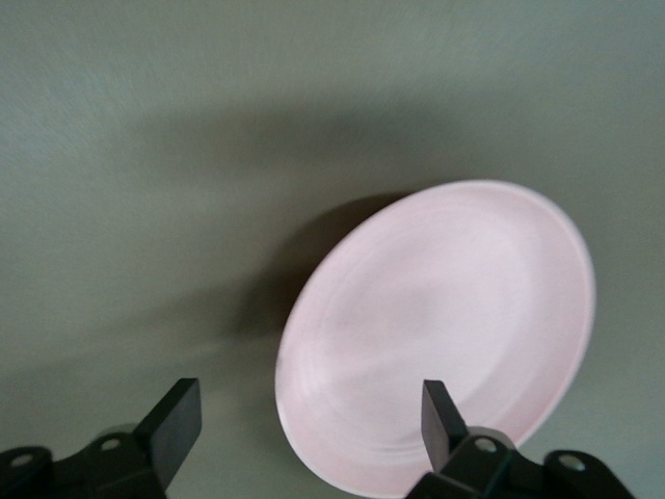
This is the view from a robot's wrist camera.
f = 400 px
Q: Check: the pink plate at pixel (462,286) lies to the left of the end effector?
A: No
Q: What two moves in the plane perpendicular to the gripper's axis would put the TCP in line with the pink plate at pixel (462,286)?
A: Right by 89mm / up by 35mm
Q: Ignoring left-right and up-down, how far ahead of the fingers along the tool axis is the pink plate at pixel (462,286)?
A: 88mm
